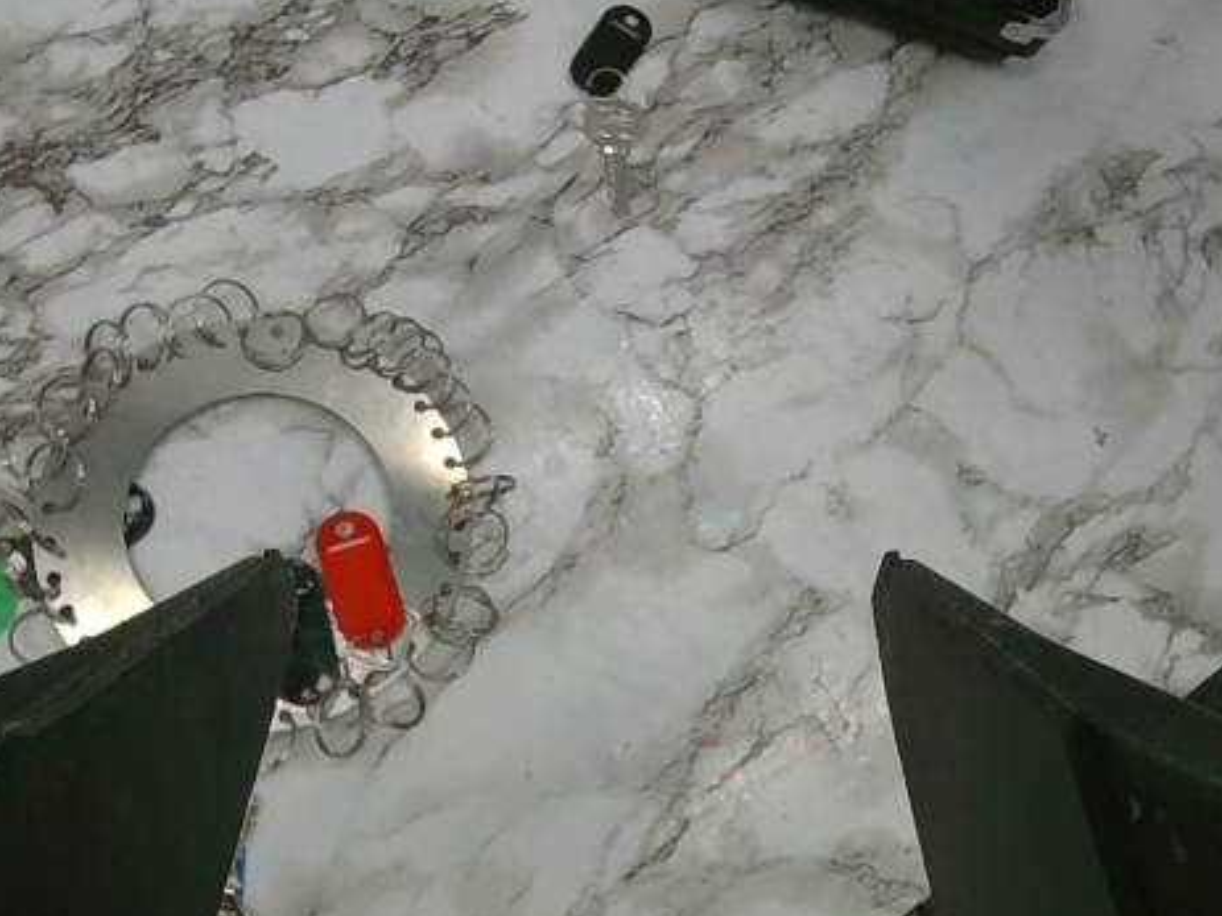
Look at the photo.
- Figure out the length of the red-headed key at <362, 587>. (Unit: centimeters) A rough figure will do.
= 5
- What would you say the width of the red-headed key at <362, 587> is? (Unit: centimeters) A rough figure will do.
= 2
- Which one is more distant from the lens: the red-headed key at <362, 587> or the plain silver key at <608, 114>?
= plain silver key
